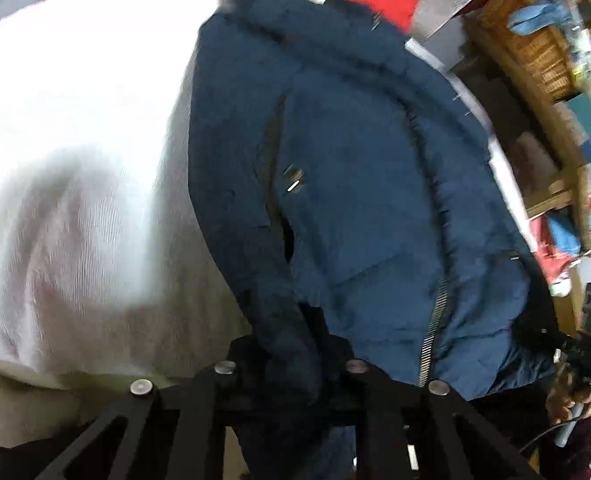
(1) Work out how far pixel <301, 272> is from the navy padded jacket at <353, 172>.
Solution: About 94 millimetres apart.
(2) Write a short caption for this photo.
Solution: Gripper above a dark blue garment
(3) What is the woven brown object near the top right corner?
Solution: A wicker basket
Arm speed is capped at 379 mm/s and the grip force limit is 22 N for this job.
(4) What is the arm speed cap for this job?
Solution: 379 mm/s
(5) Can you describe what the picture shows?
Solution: A black gripper is over a navy zipped garment lying on a pale surface, with white fabric to the left and cluttered shelves at the upper right.
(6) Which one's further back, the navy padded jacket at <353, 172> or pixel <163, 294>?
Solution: The more distant is the navy padded jacket at <353, 172>.
